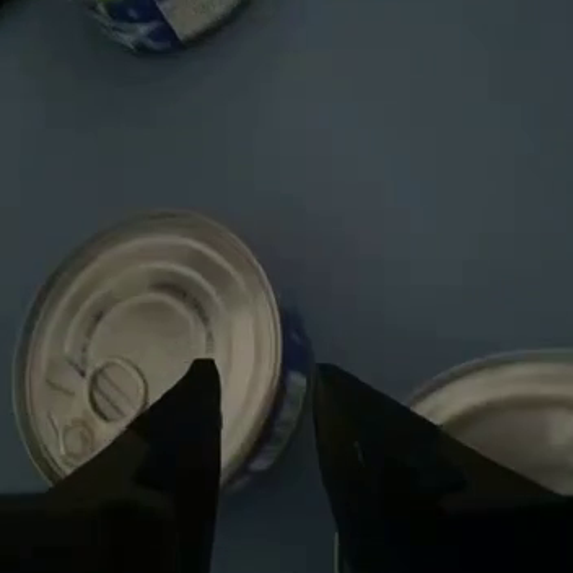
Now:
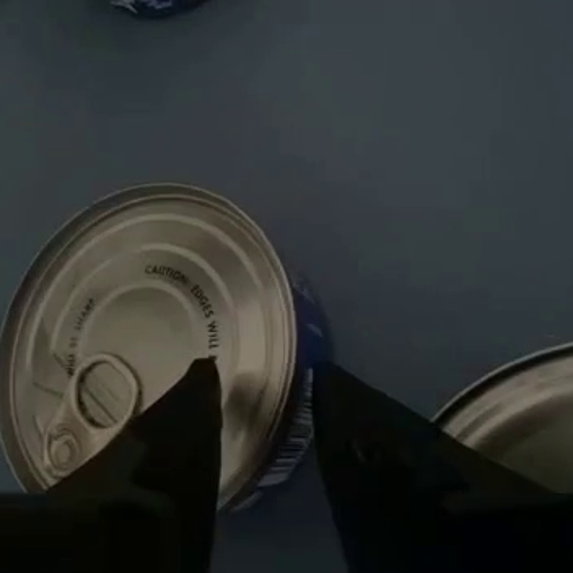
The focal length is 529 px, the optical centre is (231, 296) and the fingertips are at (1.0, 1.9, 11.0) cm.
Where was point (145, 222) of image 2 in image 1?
[150, 242]
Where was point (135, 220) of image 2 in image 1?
[141, 241]
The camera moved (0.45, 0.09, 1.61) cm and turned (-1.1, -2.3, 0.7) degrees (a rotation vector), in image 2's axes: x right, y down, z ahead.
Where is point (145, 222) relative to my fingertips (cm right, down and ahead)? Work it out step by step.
Same point in image 1: (150, 242)
Lens distortion: small
Corrected for the turn = (150, 242) rotated by (1.1, 2.3, -0.7) degrees = (171, 233)
Parallax in x = 171 − 145 = 26 px
Pixels from centre = 171 − 231 = -60 px
Depth = (focal length × move right − pixels from centre × move ahead) ÷ parallax = (529 × 0.45 − (-60) × 1.61) ÷ 26 = (238.05 − (-96.6)) ÷ 26 = 334.65 ÷ 26 = 12.9 cm
Right of the camera = (x − centre x) × depth ÷ focal length = (145 − 231) × 12.9 ÷ 529 = -2.1 cm
Down from the camera = (y − centre y) × depth ÷ focal length = (222 − 296) × 12.9 ÷ 529 = -1.8 cm
Offset = (right, down, depth) − fingertips = (-2.1, -1.8, 12.9) − (1.0, 1.9, 11.0) = (-3.1, -3.7, 1.9) cm
Between the fingers? no
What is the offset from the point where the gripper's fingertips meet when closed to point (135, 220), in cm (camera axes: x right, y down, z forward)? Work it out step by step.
Same point in image 1: (141, 241)
Lens distortion: small
Corrected for the turn = (141, 241) rotated by (1.1, 2.3, -0.7) degrees = (162, 232)
Parallax in x = 162 − 135 = 27 px
Pixels from centre = 162 − 231 = -69 px
Depth = (focal length × move right − pixels from centre × move ahead) ÷ parallax = (529 × 0.45 − (-69) × 1.61) ÷ 27 = (238.05 − (-111.09)) ÷ 27 = 349.14 ÷ 27 = 12.9 cm
Right of the camera = (x − centre x) × depth ÷ focal length = (135 − 231) × 12.9 ÷ 529 = -2.3 cm
Down from the camera = (y − centre y) × depth ÷ focal length = (220 − 296) × 12.9 ÷ 529 = -1.9 cm
Offset = (right, down, depth) − fingertips = (-2.3, -1.9, 12.9) − (1.0, 1.9, 11.0) = (-3.3, -3.8, 1.9) cm
Between the fingers? no
